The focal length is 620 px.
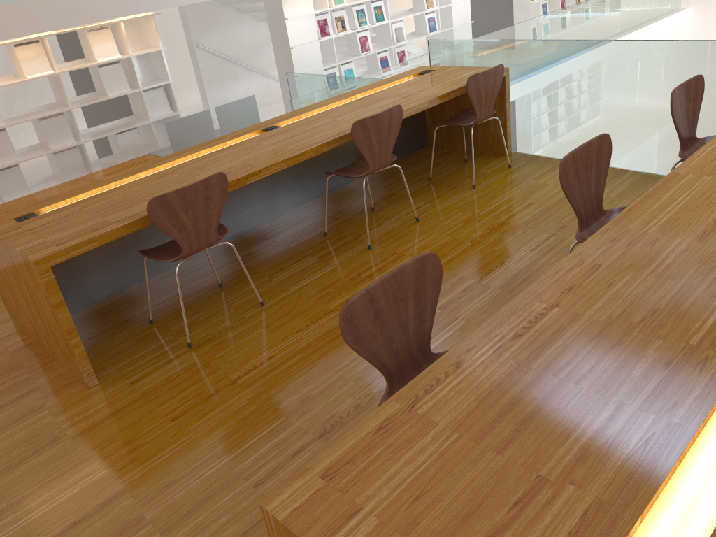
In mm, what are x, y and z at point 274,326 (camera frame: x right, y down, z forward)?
(-378, 261, 2809)

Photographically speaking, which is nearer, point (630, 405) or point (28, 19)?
point (630, 405)

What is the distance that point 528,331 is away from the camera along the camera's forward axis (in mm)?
1454

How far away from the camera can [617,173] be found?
12.6 ft

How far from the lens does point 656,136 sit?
3.62 meters

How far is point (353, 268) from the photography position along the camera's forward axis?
3.20 m

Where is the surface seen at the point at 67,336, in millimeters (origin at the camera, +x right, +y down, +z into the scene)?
(-1152, 270, 2459)

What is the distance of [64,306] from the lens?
7.95 ft

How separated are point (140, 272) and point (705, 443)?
2.94 meters

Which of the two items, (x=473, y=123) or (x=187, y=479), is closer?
(x=187, y=479)

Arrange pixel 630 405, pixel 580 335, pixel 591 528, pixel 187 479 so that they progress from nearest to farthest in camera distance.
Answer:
1. pixel 591 528
2. pixel 630 405
3. pixel 580 335
4. pixel 187 479

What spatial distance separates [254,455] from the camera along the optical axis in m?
2.09

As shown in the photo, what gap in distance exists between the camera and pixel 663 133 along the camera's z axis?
11.8 ft

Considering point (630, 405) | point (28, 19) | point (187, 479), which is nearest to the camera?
point (630, 405)

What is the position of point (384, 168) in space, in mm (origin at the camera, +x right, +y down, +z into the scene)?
(149, -555, 3427)

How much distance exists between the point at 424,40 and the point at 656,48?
11254 millimetres

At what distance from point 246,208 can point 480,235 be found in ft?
4.72

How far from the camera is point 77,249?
2.40 meters

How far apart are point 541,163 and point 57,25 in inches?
143

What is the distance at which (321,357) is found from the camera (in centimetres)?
254

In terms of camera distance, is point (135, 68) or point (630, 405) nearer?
point (630, 405)

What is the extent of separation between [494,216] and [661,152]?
1.08 metres

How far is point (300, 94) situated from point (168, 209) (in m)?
3.96
